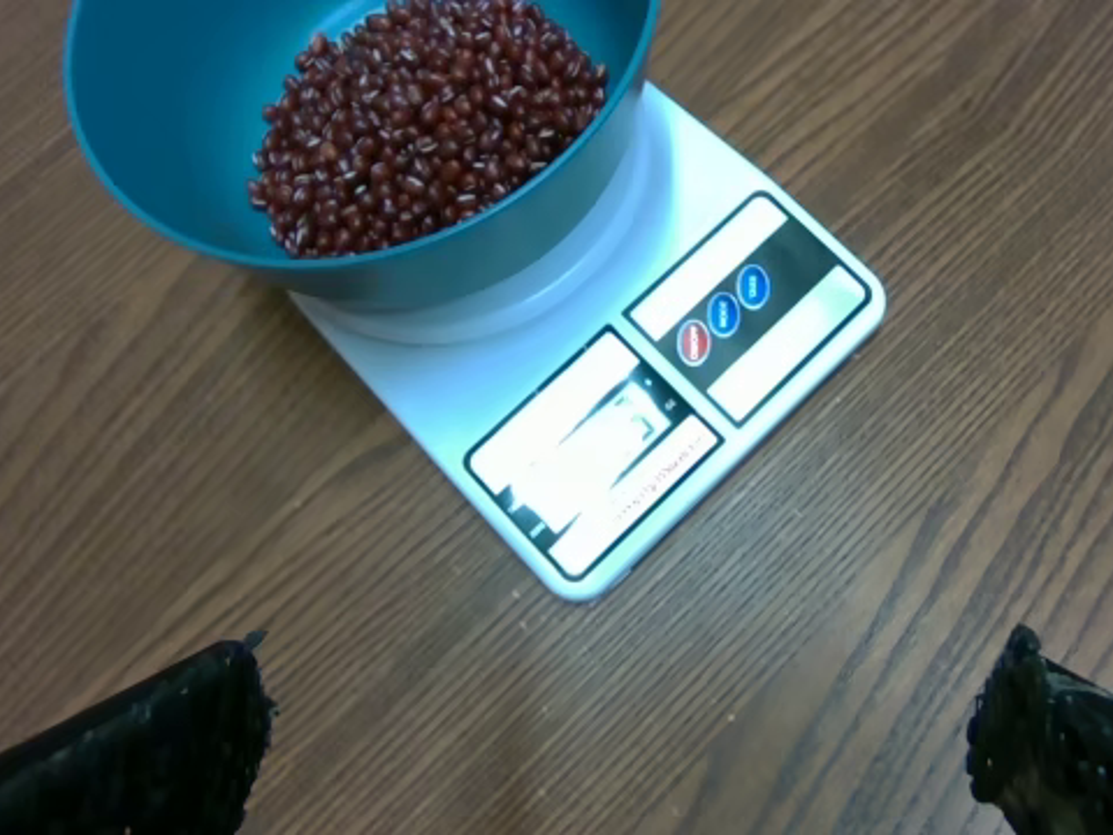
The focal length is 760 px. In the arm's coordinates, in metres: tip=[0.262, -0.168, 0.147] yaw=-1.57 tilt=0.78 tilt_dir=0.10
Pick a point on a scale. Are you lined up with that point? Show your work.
Scale: pixel (590, 386)
Spot straight below the gripper: (680, 677)
Offset right in the picture ≈ -0.028 m
Offset up in the picture ≈ 0.092 m
Picture right, in the arm's axes = (cos(yaw), sin(yaw)) = (cos(-1.57), sin(-1.57)) = (0.001, -1.000)
Picture up, in the arm's axes = (-sin(yaw), cos(yaw)) = (1.000, 0.001)
Move = offset right × picture right + offset up × picture up = -0.028 × (0.001, -1.000) + 0.092 × (1.000, 0.001) = (0.092, 0.028) m
Goal = tip + move = (0.262, -0.168) + (0.092, 0.028) = (0.354, -0.140) m
Distance to move = √(0.092² + 0.028²) = 0.096 m
Lined up (within 0.02 m)? 0.096 ≥ 0.02, so no
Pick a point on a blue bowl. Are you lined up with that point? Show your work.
Blue bowl: pixel (177, 61)
Spot straight below the gripper: (680, 677)
Offset right in the picture ≈ -0.154 m
Offset up in the picture ≈ 0.183 m
Picture right, in the arm's axes = (cos(yaw), sin(yaw)) = (cos(-1.57), sin(-1.57)) = (0.001, -1.000)
Picture up, in the arm's axes = (-sin(yaw), cos(yaw)) = (1.000, 0.001)
Move = offset right × picture right + offset up × picture up = -0.154 × (0.001, -1.000) + 0.183 × (1.000, 0.001) = (0.183, 0.154) m
Goal = tip + move = (0.262, -0.168) + (0.183, 0.154) = (0.445, -0.014) m
Distance to move = √(0.183² + 0.154²) = 0.239 m
Lined up (within 0.02 m)? 0.239 ≥ 0.02, so no
